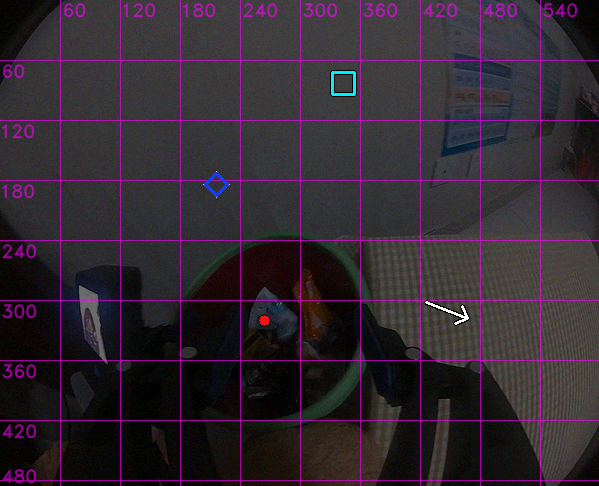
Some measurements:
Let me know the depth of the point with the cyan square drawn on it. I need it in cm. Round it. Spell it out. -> thirty centimetres
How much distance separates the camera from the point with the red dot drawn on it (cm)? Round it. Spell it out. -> thirty-six centimetres
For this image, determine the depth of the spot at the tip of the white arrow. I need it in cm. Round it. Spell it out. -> twenty centimetres
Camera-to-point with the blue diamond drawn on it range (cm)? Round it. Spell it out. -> thirty-seven centimetres
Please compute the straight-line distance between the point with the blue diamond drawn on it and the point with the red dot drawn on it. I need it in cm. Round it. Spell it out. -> twenty-five centimetres
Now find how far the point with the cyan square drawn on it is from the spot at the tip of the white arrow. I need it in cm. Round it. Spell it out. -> thirty-nine centimetres
